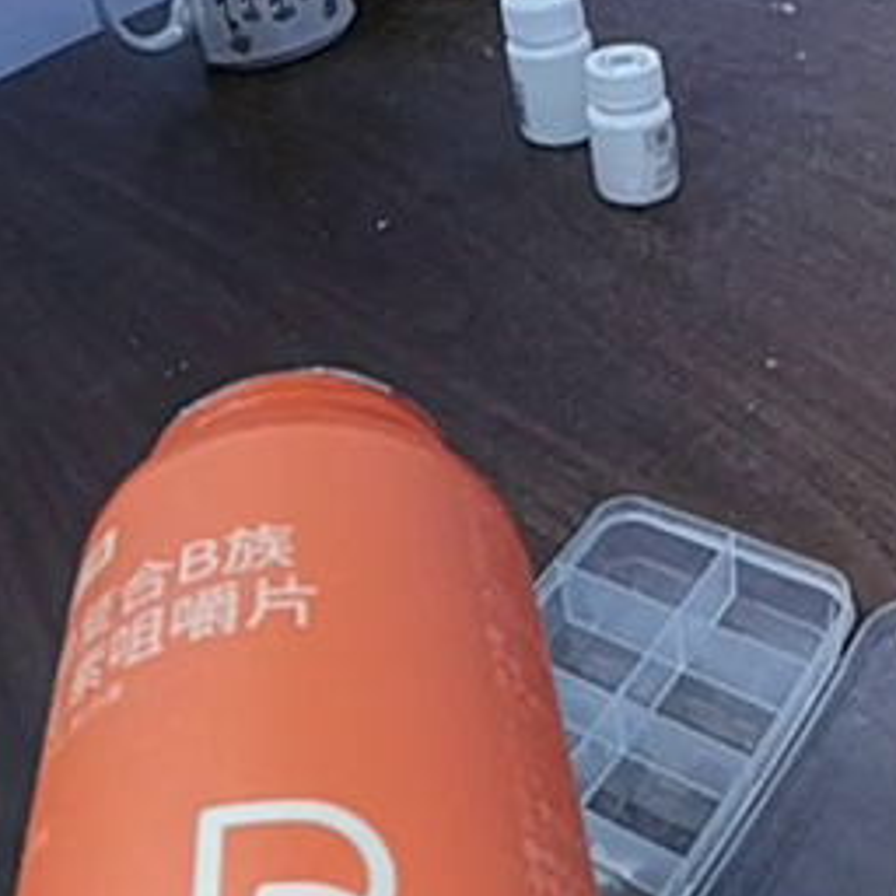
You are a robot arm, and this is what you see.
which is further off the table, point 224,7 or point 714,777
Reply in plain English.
The one that's higher is point 224,7.
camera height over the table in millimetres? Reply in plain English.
The camera is 211 mm above the table.
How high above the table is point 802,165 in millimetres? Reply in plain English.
Relative to the table, the height of point 802,165 is 0 mm.
